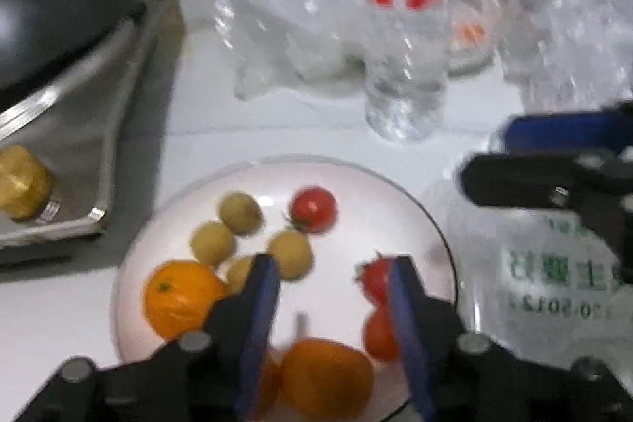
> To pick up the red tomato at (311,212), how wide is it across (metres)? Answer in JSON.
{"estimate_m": 0.027}
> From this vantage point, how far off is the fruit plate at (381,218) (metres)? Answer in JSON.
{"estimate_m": 0.230}
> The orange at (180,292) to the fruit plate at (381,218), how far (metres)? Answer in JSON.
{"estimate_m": 0.119}
